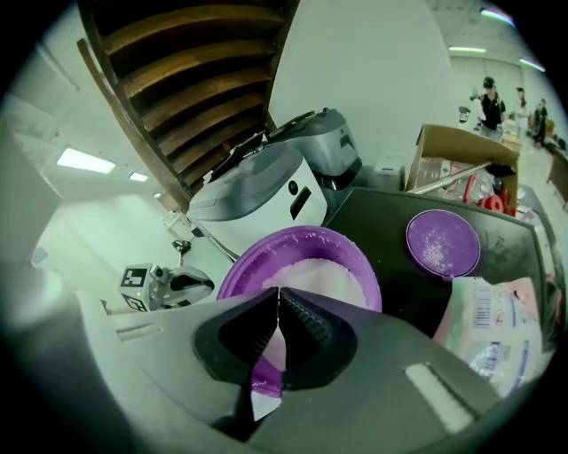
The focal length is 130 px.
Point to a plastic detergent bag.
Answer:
[497,328]

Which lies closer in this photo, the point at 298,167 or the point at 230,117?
the point at 298,167

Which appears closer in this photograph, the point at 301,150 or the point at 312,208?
the point at 312,208

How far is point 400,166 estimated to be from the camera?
61.0 centimetres

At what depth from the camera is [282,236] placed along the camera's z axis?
0.574ft

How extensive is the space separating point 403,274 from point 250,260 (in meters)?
0.264

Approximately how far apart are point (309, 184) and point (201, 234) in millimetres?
624

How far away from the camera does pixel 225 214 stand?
379mm

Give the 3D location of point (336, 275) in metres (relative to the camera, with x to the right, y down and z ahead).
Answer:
(0.068, 0.064, 0.155)

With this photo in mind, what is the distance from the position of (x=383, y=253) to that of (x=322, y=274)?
0.166 m

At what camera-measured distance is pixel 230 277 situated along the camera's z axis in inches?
6.27

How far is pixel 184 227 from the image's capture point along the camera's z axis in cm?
314.4

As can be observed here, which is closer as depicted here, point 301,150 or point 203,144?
point 301,150

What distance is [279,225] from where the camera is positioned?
443 millimetres

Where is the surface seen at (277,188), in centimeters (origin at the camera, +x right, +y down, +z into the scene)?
(-1.6, -11.4, 42.0)

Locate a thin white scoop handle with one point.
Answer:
(451,179)

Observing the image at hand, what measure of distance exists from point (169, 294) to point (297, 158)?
1.877ft

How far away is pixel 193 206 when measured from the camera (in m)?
0.523

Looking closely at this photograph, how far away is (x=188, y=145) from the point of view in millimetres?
1002
